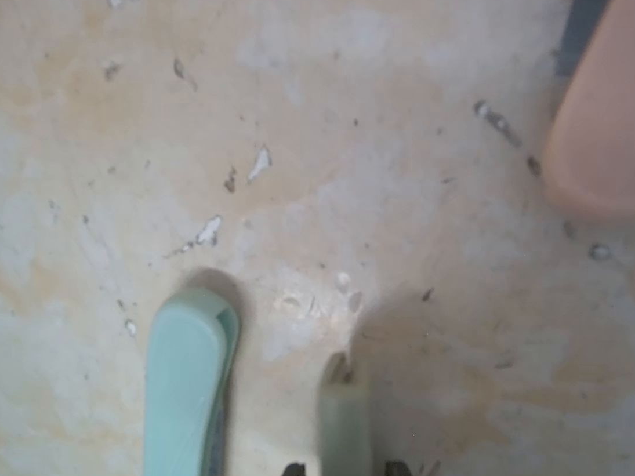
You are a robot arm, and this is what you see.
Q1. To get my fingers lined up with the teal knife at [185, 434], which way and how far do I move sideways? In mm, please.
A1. Estimate: 43 millimetres left.

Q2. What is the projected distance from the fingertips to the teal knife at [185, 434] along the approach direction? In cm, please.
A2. Roughly 0.8 centimetres ahead of the tips.

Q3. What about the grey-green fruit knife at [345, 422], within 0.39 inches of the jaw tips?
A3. No

